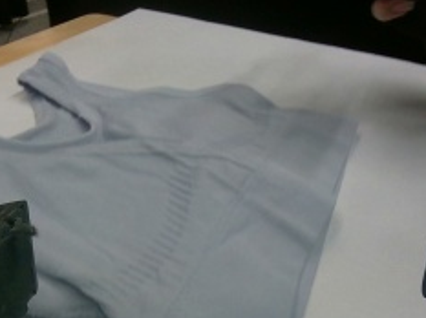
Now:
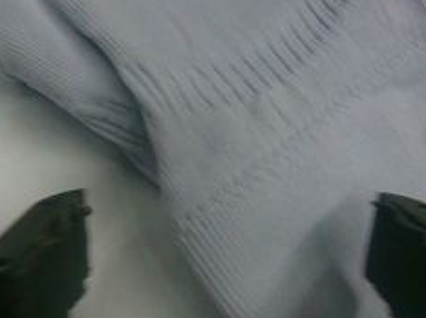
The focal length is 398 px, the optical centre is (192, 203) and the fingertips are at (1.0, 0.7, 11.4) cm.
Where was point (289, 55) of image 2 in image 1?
[168, 242]
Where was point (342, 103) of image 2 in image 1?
[207, 255]
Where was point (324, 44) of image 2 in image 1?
[185, 228]
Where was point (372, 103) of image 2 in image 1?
[224, 248]
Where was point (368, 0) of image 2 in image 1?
[200, 196]
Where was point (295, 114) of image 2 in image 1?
[181, 272]
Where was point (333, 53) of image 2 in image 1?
[192, 231]
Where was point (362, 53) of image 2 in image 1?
[208, 224]
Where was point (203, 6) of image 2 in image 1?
[117, 232]
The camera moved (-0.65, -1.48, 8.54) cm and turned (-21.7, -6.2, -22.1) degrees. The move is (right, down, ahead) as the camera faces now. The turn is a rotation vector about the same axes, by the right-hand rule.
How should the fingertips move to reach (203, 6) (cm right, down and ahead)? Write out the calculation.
Match in image 1: (117, 232)
Lens distortion: small
With the camera's turn undone = (117, 232) rotated by (21.7, 6.2, 22.1) degrees = (182, 58)
Shift in y = 58 - 6 = 52 px
Pixels from centre = 58 - 203 = -145 px
Depth = (focal length × move down - pixels from centre × move ahead) / shift = (398 × (-1.48) - (-145) × 8.54) / 52 = (-589.04 - (-1238.3)) / 52 = 649.26 / 52 = 12.5 cm
Right of the camera = (x - centre x) × depth / focal length = (203 - 192) × 12.5 / 398 = 0.3 cm
Down from the camera = (y - centre y) × depth / focal length = (6 - 203) × 12.5 / 398 = -6.2 cm
Offset = (right, down, depth) - fingertips = (0.3, -6.2, 12.5) - (1.0, 0.7, 11.4) = (-0.7, -6.9, 1.1) cm
Would the fingertips close on that exact spot? no
